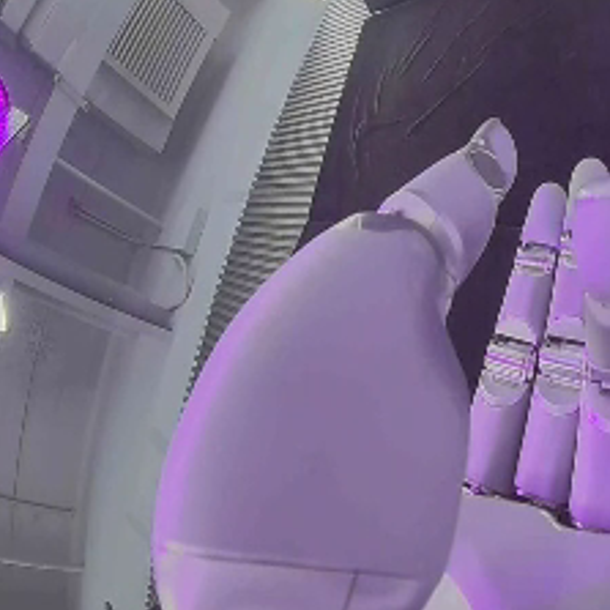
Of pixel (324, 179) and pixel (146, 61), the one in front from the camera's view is pixel (324, 179).
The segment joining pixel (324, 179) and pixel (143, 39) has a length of 4ft.
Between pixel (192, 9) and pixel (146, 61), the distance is 1ft.
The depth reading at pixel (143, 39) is 5ft.
